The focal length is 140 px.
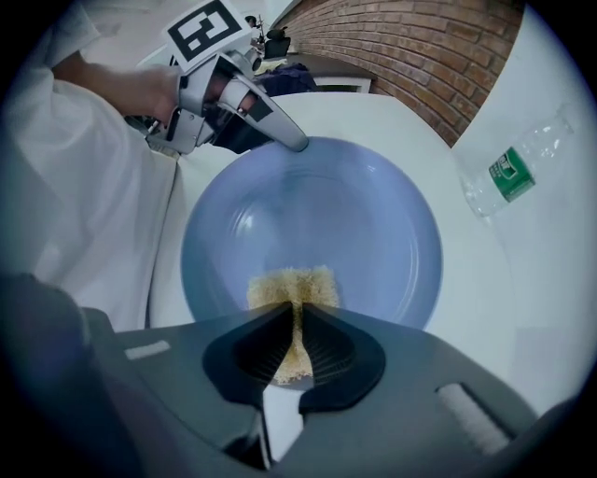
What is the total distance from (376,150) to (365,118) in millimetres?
115

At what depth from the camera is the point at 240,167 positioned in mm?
159

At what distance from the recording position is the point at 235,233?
0.155 m

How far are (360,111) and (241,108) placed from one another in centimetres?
28.0

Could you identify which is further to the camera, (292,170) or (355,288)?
(292,170)

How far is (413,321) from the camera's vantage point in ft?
0.300

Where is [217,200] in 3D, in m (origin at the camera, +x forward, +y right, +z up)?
(0.164, -0.103, 0.043)

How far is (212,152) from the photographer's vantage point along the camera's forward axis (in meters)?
0.230

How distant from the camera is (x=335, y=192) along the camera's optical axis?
0.159 metres

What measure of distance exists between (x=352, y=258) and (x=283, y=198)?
0.332 ft

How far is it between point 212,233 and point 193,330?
0.128 metres

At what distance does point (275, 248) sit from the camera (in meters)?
0.145

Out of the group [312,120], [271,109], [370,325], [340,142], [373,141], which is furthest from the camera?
[312,120]

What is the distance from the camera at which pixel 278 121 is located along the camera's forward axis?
0.407 ft

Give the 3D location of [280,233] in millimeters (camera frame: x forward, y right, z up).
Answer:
(150, -19, 0)

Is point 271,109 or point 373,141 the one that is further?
point 373,141

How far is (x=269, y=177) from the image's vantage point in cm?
16.4

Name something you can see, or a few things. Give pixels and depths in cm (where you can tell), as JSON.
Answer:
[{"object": "blue plate", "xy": [318, 224], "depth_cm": 15.0}, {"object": "plastic bottle", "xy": [512, 171]}, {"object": "yellow sponge", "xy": [290, 288]}]
